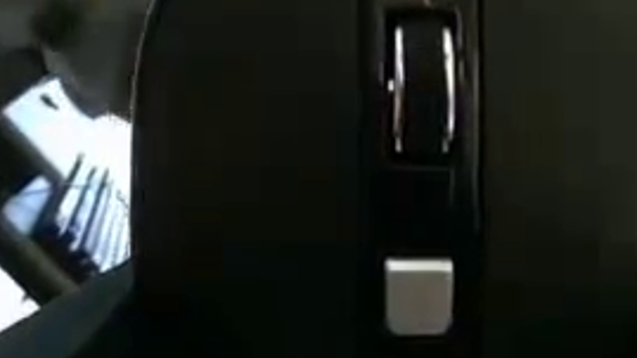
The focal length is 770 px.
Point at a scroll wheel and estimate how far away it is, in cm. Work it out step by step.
Location: (422, 88)
Endpoints: (422, 10), (422, 162)
Size in pixels = 162 − 10 = 152 px
Actual size ≈ 1.6 cm
Distance = focal length × actual size ÷ size in pixels = 770 × 1.6 ÷ 152 = 8.1 cm
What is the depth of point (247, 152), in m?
0.084
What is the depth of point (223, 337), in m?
0.087
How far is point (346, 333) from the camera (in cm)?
8.5
